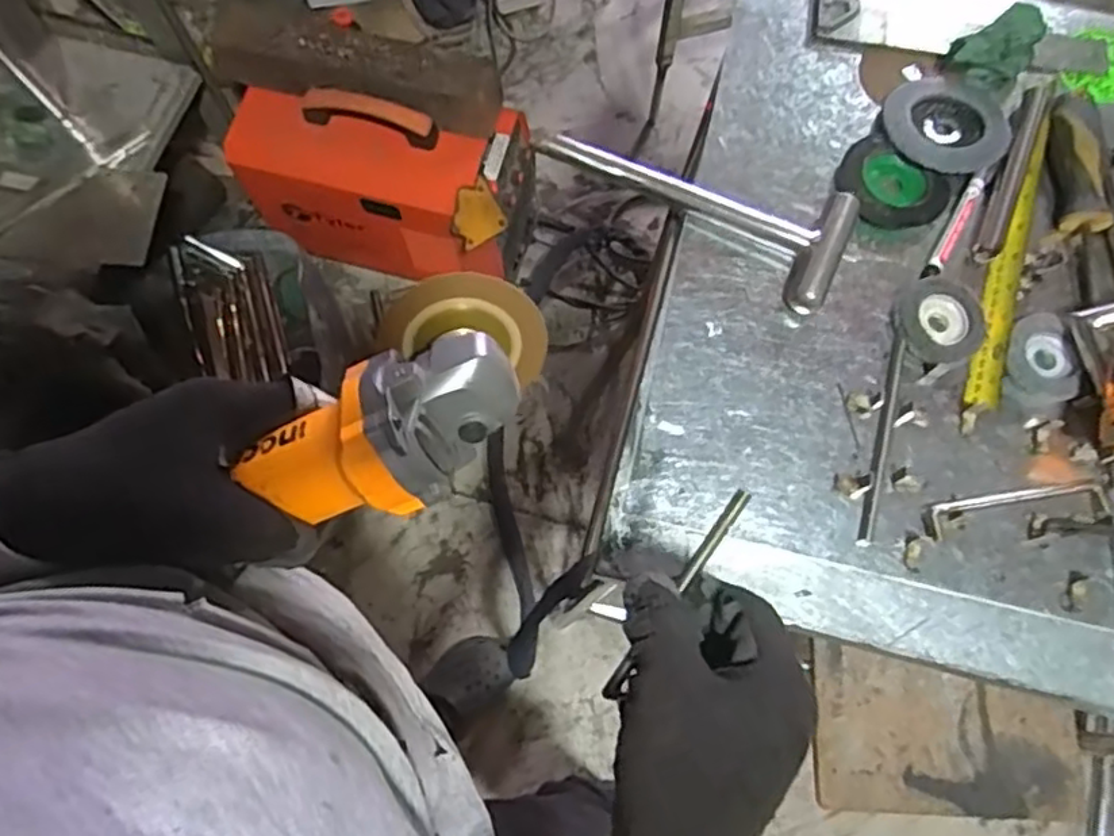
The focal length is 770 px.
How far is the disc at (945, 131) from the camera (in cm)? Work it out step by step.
Edges: (880, 125), (1010, 125)
Physical size parallel to the image plane ~ 10.1 cm
Size in the image = 1010 - 880 = 130 px
Depth = focal length * physical size / size in the image = 770 * 10.1 / 130 = 59.8 cm
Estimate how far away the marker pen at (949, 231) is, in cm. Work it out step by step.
Edges: (986, 174), (928, 277)
Physical size parallel to the image plane ~ 8.8 cm
Size in the image = sqrt((986 - 928)**2 + (277 - 174)**2) = 118 px
Depth = focal length * physical size / size in the image = 770 * 8.8 / 118 = 57.4 cm
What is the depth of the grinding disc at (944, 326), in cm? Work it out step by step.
Edges: (893, 321), (984, 321)
Physical size parallel to the image plane ~ 6.5 cm
Size in the image = 984 - 893 = 91 px
Depth = focal length * physical size / size in the image = 770 * 6.5 / 91 = 55.0 cm
